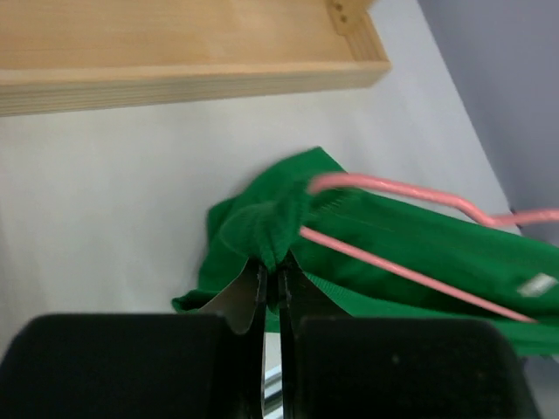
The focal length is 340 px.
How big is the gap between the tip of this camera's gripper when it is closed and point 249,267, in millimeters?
34

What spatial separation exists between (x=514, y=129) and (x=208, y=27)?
0.622 meters

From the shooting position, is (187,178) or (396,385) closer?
(396,385)

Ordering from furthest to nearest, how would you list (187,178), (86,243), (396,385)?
(187,178) > (86,243) > (396,385)

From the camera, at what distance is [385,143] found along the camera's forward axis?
0.552m

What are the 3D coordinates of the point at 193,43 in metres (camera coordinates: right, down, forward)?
(-0.114, -0.220, 0.439)

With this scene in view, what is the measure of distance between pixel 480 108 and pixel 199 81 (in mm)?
624

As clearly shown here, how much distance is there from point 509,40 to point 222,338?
0.843 meters

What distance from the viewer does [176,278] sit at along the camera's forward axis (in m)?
0.356

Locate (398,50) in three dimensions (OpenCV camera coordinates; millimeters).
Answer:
(224, -309, 642)

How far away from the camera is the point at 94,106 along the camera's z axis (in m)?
0.360

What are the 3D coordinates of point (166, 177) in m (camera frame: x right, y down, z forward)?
(-0.128, -0.039, 0.380)

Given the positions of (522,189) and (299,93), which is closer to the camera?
(299,93)

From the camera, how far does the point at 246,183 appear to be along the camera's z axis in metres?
0.422

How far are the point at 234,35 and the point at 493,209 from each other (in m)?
0.546

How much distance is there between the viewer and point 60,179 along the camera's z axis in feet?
1.095

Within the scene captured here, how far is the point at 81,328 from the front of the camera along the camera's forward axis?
3.4cm

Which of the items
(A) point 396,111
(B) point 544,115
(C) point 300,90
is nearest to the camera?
(C) point 300,90

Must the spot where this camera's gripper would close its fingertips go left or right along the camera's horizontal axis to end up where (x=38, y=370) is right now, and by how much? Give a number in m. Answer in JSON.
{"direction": "left", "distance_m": 0.020}

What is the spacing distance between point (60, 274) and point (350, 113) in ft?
1.450

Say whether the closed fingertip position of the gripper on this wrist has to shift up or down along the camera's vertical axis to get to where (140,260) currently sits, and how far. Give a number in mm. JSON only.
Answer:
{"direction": "down", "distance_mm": 29}

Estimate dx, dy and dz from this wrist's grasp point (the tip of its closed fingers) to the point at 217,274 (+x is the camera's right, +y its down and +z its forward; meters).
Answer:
(-0.066, 0.046, 0.212)

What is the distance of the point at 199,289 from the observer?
35.9 centimetres

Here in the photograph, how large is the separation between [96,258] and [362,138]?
1.318 ft

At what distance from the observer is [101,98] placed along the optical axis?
352 millimetres

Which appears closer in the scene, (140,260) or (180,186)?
(140,260)

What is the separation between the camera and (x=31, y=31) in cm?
35.5
